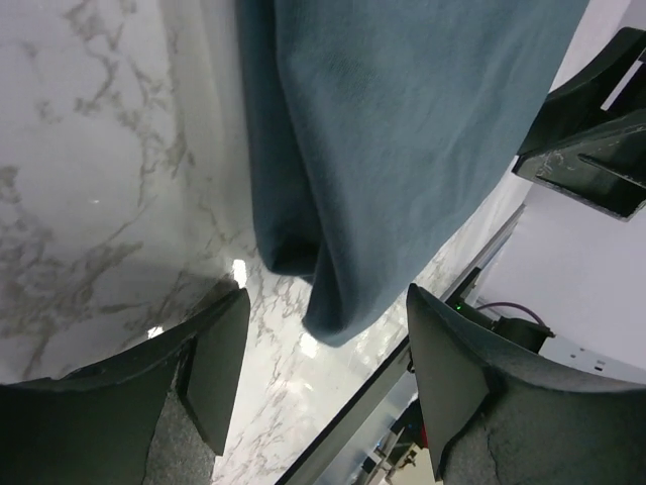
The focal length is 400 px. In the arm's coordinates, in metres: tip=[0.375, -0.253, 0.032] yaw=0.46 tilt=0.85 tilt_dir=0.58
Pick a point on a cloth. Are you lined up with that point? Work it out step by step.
Cloth: pixel (394, 108)
Spot straight below the gripper: (324, 293)
Gap right in the image ~ 0.022 m
Gap up in the image ~ 0.067 m
Image right, in the arm's axes = (cos(yaw), sin(yaw)) = (cos(0.46), sin(0.46)) = (0.896, 0.444)
Image up, in the arm's axes = (-sin(yaw), cos(yaw)) = (-0.444, 0.896)
Move = gap right * image right + gap up * image up = 0.022 * (0.896, 0.444) + 0.067 * (-0.444, 0.896) = (-0.010, 0.070) m
Target = tip + move = (0.375, -0.253) + (-0.010, 0.070) = (0.365, -0.183) m
Distance to move = sqrt((-0.010)**2 + 0.070**2) = 0.071 m
Lined up (within 0.02 m)? 0.071 >= 0.02, so no
